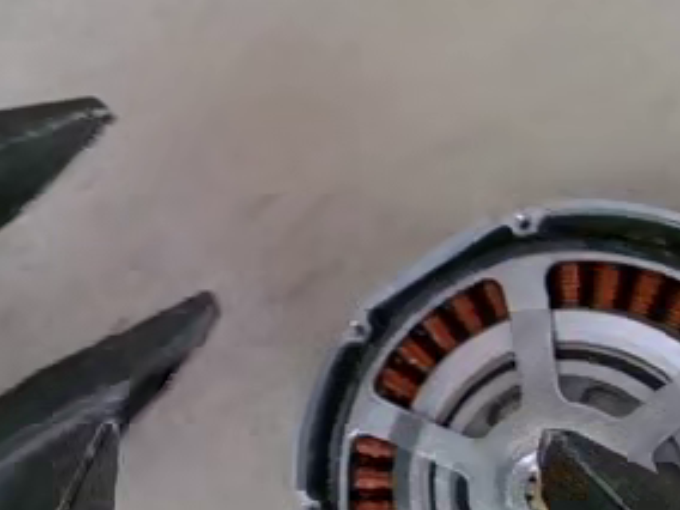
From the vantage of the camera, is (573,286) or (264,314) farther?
(264,314)

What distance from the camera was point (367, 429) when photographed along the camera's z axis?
165mm

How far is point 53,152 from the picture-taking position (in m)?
0.152

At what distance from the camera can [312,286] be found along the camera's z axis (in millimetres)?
216

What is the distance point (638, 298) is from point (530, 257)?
1.8 cm

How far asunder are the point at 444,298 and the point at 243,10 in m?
0.104

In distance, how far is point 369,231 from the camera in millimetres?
213

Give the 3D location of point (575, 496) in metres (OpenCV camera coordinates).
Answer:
(0.024, 0.025, 0.099)

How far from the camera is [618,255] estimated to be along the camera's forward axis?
0.159 meters

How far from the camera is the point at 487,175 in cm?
20.4

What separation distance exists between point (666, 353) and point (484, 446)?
3.2 cm

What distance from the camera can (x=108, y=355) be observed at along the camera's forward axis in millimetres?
143

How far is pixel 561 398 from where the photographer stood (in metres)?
0.156

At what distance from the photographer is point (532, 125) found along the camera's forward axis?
20.2 cm

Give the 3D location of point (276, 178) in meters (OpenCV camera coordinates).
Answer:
(-0.015, -0.018, 0.224)

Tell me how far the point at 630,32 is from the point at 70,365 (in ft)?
0.422

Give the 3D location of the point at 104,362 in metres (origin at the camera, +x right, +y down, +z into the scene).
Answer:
(-0.036, 0.016, 0.142)

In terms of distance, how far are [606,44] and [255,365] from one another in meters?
0.100

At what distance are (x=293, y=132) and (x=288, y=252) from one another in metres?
0.028
